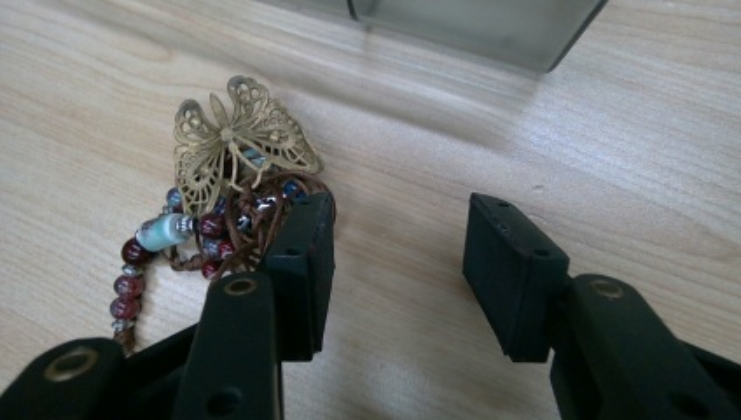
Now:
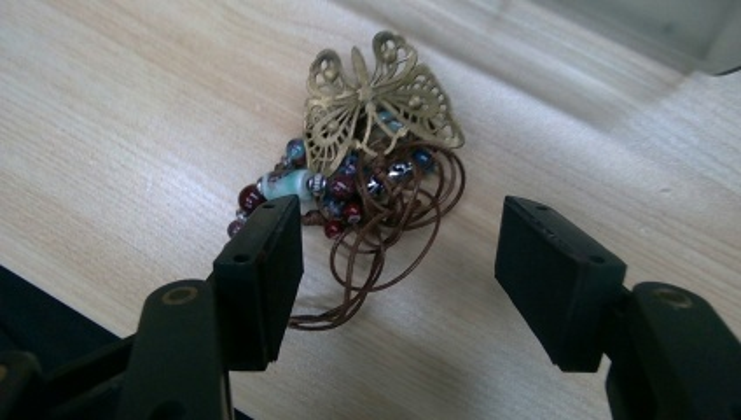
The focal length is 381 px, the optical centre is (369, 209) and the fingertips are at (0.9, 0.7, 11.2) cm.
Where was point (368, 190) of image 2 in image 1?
[236, 224]
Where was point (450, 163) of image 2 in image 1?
[317, 189]
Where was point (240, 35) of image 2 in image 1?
[127, 102]
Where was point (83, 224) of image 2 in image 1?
out of view
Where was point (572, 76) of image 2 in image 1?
[430, 94]
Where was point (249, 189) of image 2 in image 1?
[130, 242]
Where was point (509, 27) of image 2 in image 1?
[367, 60]
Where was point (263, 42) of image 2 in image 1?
[147, 106]
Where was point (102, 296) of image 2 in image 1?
out of view
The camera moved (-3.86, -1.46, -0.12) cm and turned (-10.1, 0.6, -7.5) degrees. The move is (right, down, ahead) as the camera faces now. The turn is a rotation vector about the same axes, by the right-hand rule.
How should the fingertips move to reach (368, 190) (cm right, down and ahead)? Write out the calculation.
Same point in image 1: (236, 224)
Lens distortion: small
With the camera's turn undone = (236, 224) rotated by (10.1, -0.6, 7.5) degrees = (233, 138)
Disparity in x = 233 - 368 = -135 px
Pixels from centre = 233 - 369 = -136 px
Depth = (focal length * move right - pixels from centre * move ahead) / disparity = (381 * (-3.86) - (-136) * (-0.12)) / (-135) = (-1470.66 - 16.32) / (-135) = -1486.98 / (-135) = 11.0 cm
Right of the camera = (x - centre x) * depth / focal length = (368 - 369) * 11.0 / 381 = 0.0 cm
Down from the camera = (y - centre y) * depth / focal length = (190 - 209) * 11.0 / 381 = -0.5 cm
From the fingertips = (right, down, depth) - fingertips = (0.0, -0.5, 11.0) - (0.9, 0.7, 11.2) = (-0.9, -1.2, -0.2) cm
Between the fingers? maybe
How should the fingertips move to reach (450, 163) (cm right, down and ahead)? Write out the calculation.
Same point in image 1: (317, 189)
Lens distortion: small
With the camera's turn undone = (317, 189) rotated by (10.1, -0.6, 7.5) degrees = (319, 113)
Disparity in x = 319 - 450 = -131 px
Pixels from centre = 319 - 369 = -50 px
Depth = (focal length * move right - pixels from centre * move ahead) / disparity = (381 * (-3.86) - (-50) * (-0.12)) / (-131) = (-1470.66 - 6) / (-131) = -1476.66 / (-131) = 11.3 cm
Right of the camera = (x - centre x) * depth / focal length = (450 - 369) * 11.3 / 381 = 2.4 cm
Down from the camera = (y - centre y) * depth / focal length = (163 - 209) * 11.3 / 381 = -1.4 cm
From the fingertips = (right, down, depth) - fingertips = (2.4, -1.4, 11.3) - (0.9, 0.7, 11.2) = (1.5, -2.1, 0.1) cm
Between the fingers? no
